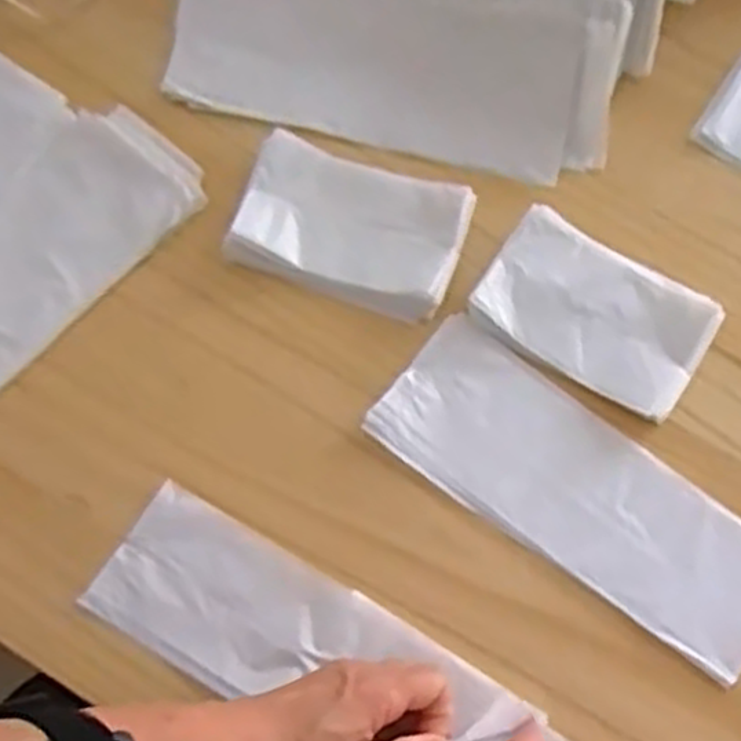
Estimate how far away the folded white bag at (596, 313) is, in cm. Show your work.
Endpoints: (495, 257), (695, 371)
True size ≈ 13.5 cm
Size in the image = √((695 - 495)² + (371 - 257)²) = 230 px
Focal length ≈ 1020 px
Depth = focal length × true size / size in the image = 1020 × 13.5 / 230 = 59.9 cm
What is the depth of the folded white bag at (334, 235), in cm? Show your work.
Endpoints: (244, 191), (458, 262)
True size ≈ 13.3 cm
Size in the image = √((458 - 244)² + (262 - 191)²) = 225 px
Depth = focal length × true size / size in the image = 1020 × 13.3 / 225 = 60.3 cm
